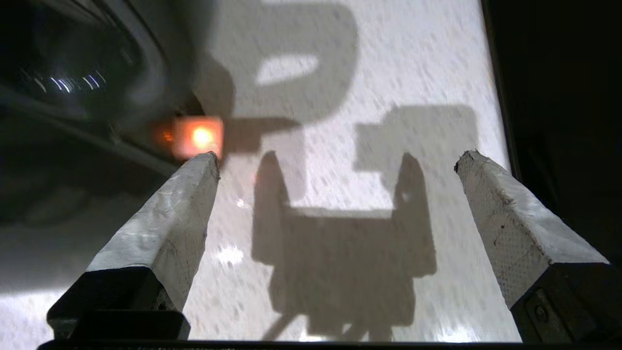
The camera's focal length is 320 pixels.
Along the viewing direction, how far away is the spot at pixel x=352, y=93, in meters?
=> The depth is 0.175 meters.
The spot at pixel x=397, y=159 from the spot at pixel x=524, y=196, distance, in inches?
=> About 3.0 inches, straight-line.
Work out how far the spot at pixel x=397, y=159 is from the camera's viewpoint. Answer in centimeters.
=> I'd estimate 16.3 centimeters.
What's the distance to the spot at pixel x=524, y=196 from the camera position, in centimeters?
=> Somewhere near 9.1 centimeters.
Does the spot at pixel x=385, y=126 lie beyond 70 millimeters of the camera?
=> yes
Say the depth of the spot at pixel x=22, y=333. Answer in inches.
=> Its depth is about 6.3 inches.
